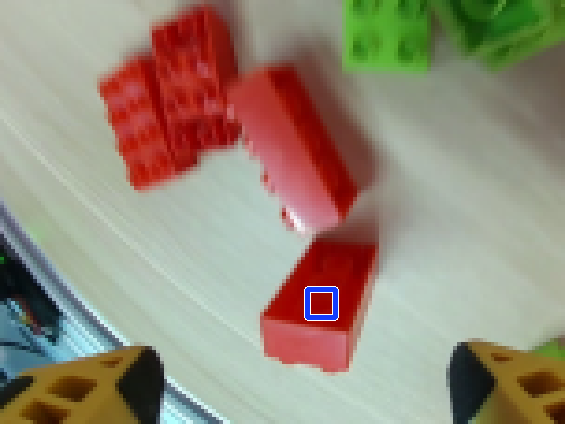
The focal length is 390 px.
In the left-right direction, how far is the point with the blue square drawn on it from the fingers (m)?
0.005 m right
